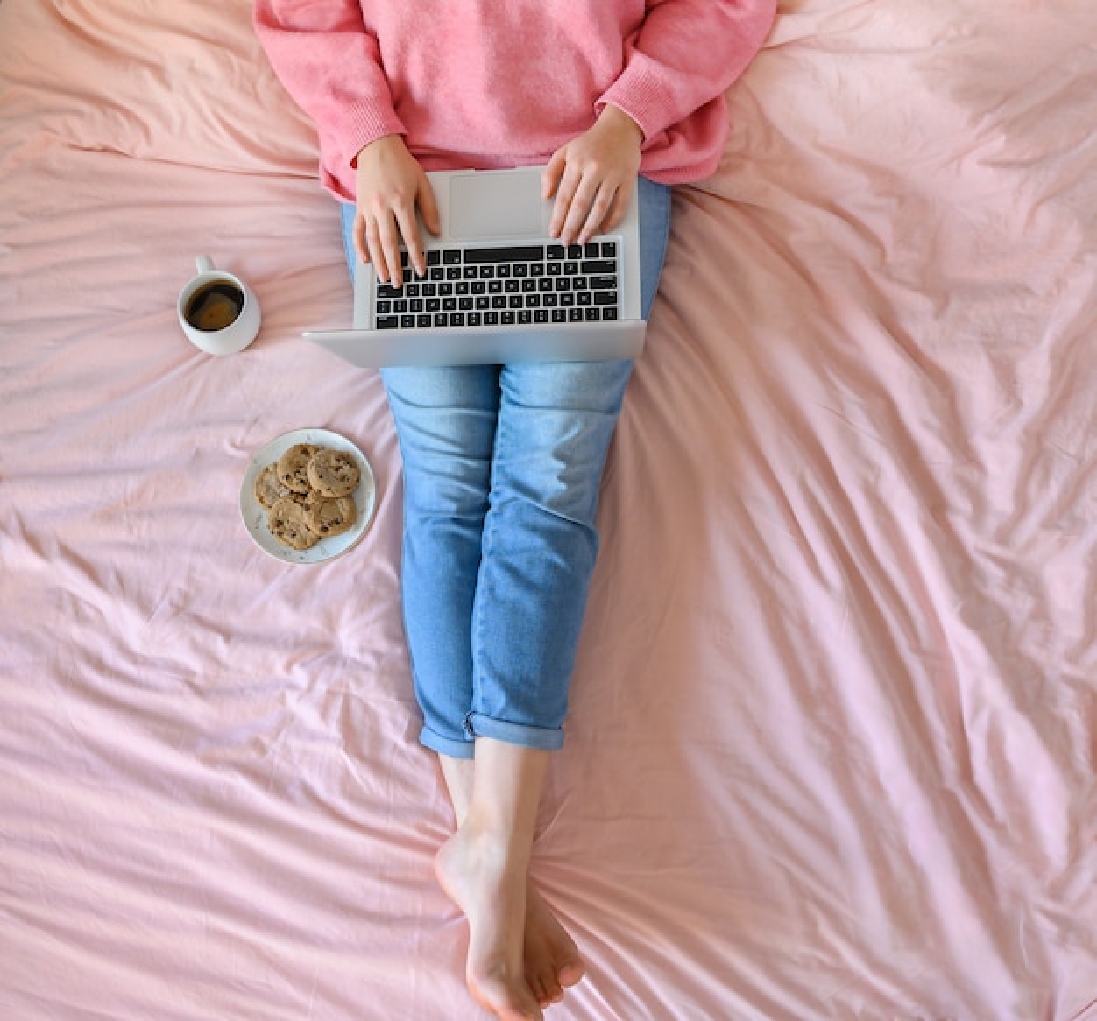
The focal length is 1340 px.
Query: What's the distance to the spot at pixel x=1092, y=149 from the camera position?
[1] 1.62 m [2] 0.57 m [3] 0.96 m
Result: 1
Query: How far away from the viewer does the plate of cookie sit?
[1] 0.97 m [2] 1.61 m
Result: 2
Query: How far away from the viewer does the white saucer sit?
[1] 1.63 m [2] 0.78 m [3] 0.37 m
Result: 1
